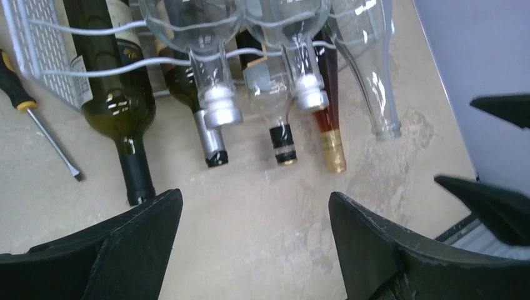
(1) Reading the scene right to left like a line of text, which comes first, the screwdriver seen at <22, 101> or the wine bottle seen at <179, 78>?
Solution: the wine bottle
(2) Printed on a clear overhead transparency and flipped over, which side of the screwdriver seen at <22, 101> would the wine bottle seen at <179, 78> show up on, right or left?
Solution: left
